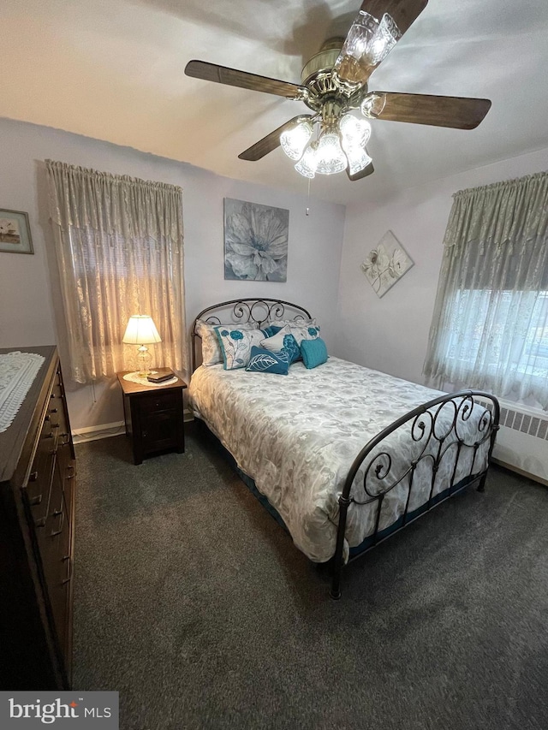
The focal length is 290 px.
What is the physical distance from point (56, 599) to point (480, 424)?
238 cm

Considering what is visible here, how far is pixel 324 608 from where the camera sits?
140 centimetres

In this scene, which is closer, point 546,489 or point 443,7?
point 443,7

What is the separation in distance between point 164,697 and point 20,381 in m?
1.38

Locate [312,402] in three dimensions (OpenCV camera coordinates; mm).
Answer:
(263, 261, 2027)

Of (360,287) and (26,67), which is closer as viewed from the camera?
(26,67)

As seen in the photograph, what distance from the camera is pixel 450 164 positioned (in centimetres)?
250

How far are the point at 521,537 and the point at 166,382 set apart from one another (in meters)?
2.72

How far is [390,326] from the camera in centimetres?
343

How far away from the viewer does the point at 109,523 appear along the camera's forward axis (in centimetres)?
184

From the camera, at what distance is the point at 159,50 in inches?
55.0

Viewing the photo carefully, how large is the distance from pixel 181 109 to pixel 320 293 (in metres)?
2.46

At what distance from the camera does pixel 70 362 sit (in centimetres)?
254

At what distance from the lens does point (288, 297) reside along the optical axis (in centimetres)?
366

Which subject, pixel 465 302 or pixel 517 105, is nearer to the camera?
pixel 517 105

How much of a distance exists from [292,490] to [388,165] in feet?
8.93

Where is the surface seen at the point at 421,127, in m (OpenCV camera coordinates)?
(0.98, -1.57, 1.94)

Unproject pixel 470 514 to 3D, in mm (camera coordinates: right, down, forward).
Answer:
(1354, 1032, 2020)

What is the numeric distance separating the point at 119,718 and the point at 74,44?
279 centimetres

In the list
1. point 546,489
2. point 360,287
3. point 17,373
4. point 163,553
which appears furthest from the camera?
point 360,287

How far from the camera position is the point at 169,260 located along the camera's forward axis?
275cm

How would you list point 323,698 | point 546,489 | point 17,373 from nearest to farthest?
point 323,698
point 17,373
point 546,489

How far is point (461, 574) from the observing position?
1.60 m
